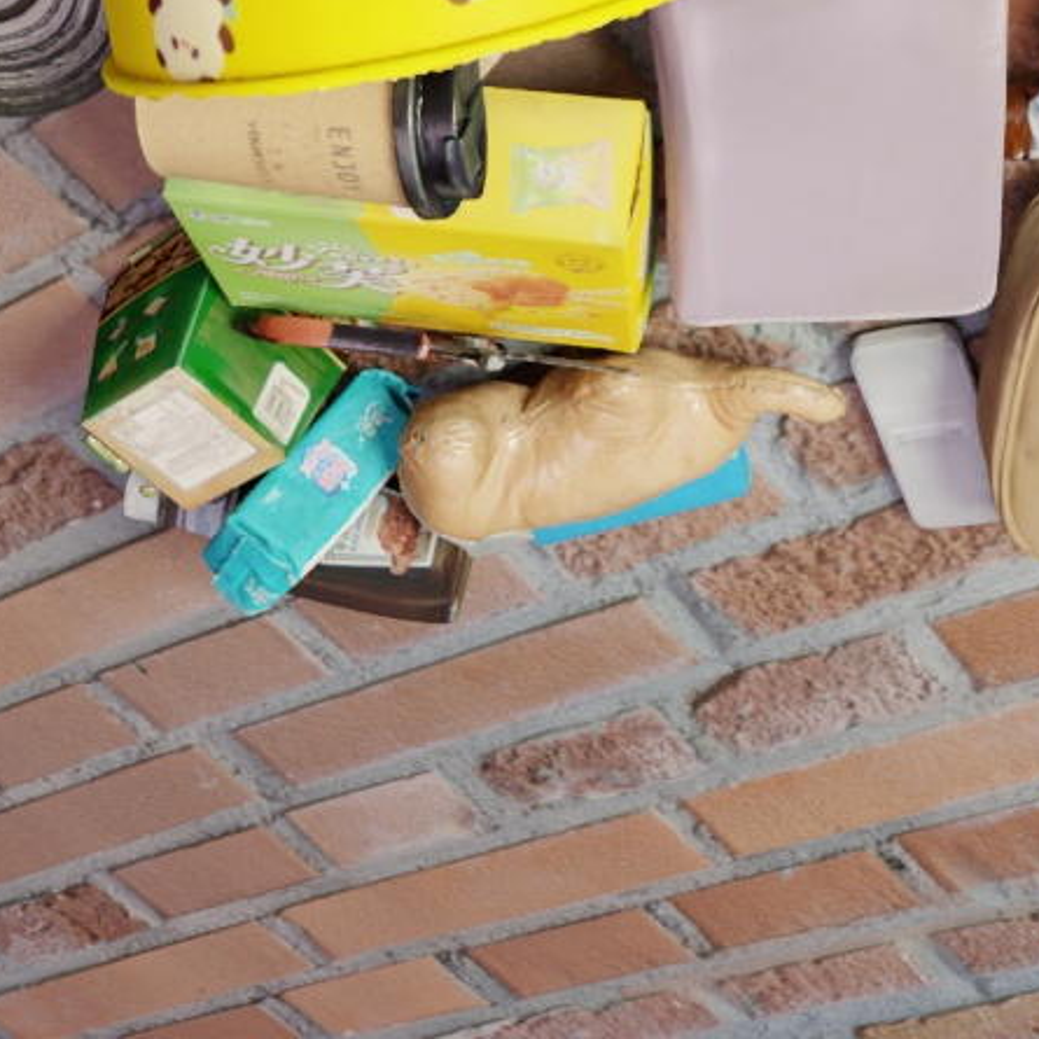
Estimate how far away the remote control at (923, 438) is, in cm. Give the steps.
Edge pixels: (900, 324), (950, 528)
Physical size parallel to the image plane ~ 10.6 cm
Size in the image = sqrt((950 - 900)**2 + (528 - 324)**2) = 210 px
Focal length ~ 2140 px
Depth = focal length * physical size / size in the image = 2140 * 10.6 / 210 = 108.0 cm
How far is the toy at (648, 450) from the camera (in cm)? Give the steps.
Edge pixels: (399, 481), (841, 391)
Physical size parallel to the image plane ~ 22.7 cm
Size in the image = sqrt((841 - 399)**2 + (481 - 391)**2) = 451 px
Depth = focal length * physical size / size in the image = 2140 * 22.7 / 451 = 107.7 cm
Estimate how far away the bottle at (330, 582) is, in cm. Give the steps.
Edge pixels: (123, 493), (469, 574)
Physical size parallel to the image plane ~ 19.7 cm
Size in the image = sqrt((469 - 123)**2 + (574 - 493)**2) = 355 px
Depth = focal length * physical size / size in the image = 2140 * 19.7 / 355 = 118.8 cm
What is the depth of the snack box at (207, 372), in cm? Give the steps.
Edge pixels: (101, 307), (282, 460)
Physical size parallel to the image plane ~ 12.2 cm
Size in the image = sqrt((282 - 101)**2 + (460 - 307)**2) = 237 px
Depth = focal length * physical size / size in the image = 2140 * 12.2 / 237 = 110.2 cm
